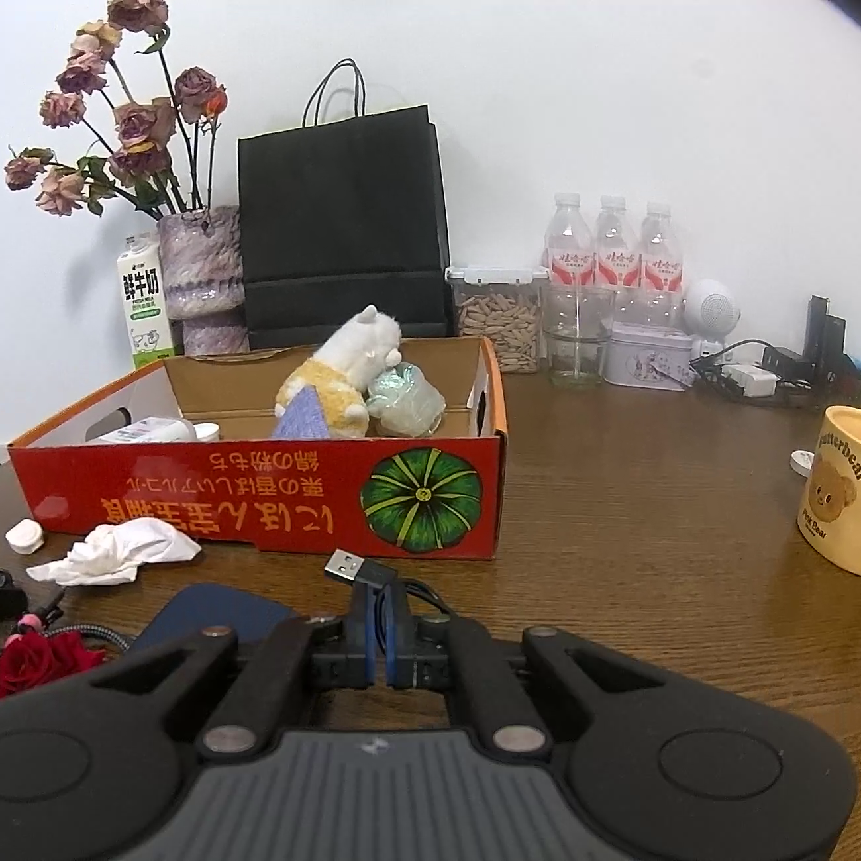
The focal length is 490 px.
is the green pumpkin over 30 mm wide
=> Yes.
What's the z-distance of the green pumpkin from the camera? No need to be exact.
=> 237 mm.
